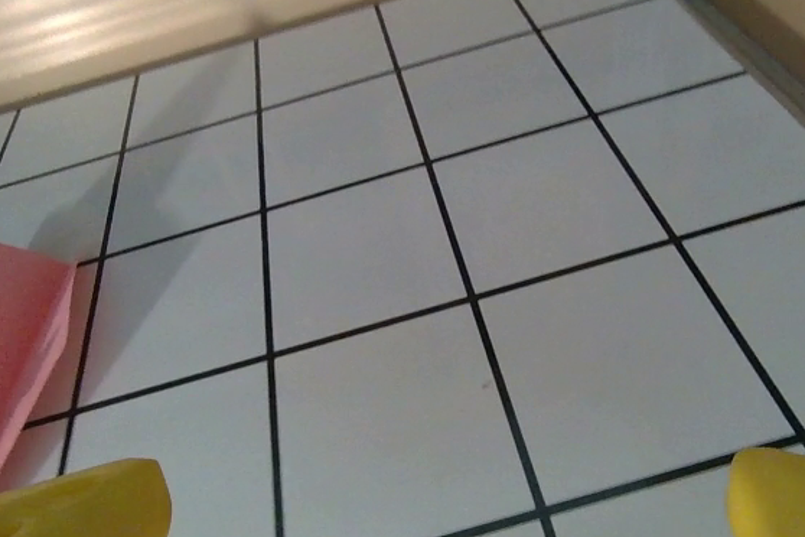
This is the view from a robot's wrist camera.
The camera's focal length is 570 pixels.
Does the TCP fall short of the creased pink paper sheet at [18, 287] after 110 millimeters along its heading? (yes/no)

Yes.

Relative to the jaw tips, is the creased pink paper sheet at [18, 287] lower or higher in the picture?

Higher.

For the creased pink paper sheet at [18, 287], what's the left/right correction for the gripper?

9 inches to the left.

